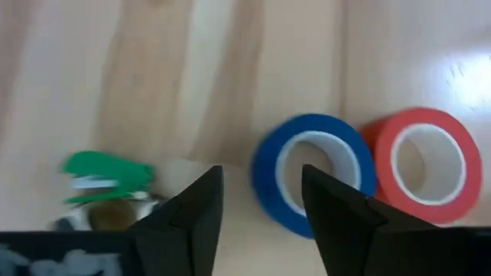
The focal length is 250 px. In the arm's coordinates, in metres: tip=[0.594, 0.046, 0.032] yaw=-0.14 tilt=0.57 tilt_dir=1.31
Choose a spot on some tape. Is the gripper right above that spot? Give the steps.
Tape: at (446, 196)
Where the gripper would land: (264, 181)
Offset right in the picture: about 0.096 m
Offset up in the picture: about -0.008 m
Picture right, in the arm's axes = (cos(yaw), sin(yaw)) = (cos(-0.14), sin(-0.14)) = (0.990, -0.140)
Picture up, in the arm's axes = (-sin(yaw), cos(yaw)) = (0.140, 0.990)
Move = offset right * picture right + offset up * picture up = 0.096 * (0.990, -0.140) + (-0.008) * (0.140, 0.990) = (0.094, -0.021) m
Goal = tip + move = (0.594, 0.046) + (0.094, -0.021) = (0.688, 0.025) m
Distance to move = sqrt(0.094^2 + (-0.021)^2) = 0.096 m
Lined up (within 0.02 m)? 0.096 >= 0.02, so no
